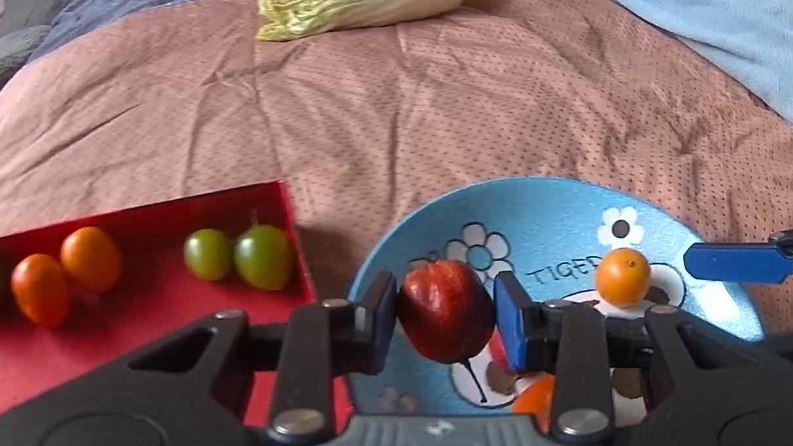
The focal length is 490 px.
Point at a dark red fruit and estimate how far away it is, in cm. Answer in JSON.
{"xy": [447, 315], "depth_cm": 13.2}
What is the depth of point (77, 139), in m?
0.30
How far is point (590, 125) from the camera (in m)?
0.35
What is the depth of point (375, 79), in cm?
37.5
